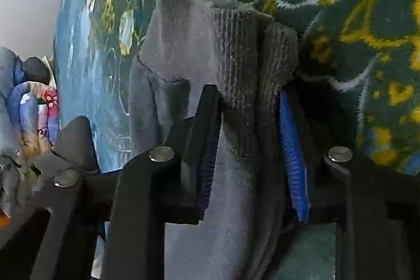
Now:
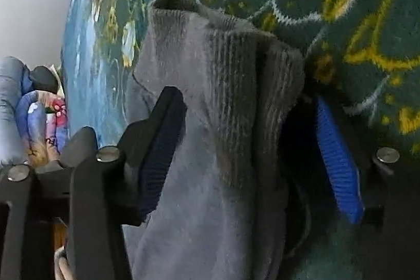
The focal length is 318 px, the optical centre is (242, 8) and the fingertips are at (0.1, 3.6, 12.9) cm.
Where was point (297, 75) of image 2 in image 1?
[291, 51]
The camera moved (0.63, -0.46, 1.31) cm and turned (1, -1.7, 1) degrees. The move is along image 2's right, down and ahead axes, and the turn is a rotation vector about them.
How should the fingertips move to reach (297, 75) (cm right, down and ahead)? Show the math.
Same point in image 1: (291, 51)
Lens distortion: small
Corrected for the turn = (291, 51) rotated by (-1, 1.7, -1) degrees = (302, 56)
Shift in y = 56 - 75 = -19 px
Pixels from centre = 56 - 8 = 48 px
Depth = (focal length * move down - pixels from centre * move ahead) / shift = (318 * (-0.46) - 48 * 1.31) / (-19) = (-146.28 - 62.88) / (-19) = -209.16 / (-19) = 11.0 cm
Right of the camera = (x - centre x) * depth / focal length = (297 - 242) * 11.0 / 318 = 1.9 cm
Down from the camera = (y - centre y) * depth / focal length = (75 - 8) * 11.0 / 318 = 2.3 cm
From the fingertips = (right, down, depth) - fingertips = (1.9, 2.3, 11.0) - (0.1, 3.6, 12.9) = (1.8, -1.3, -1.9) cm
Is that point where the fingertips would close? maybe
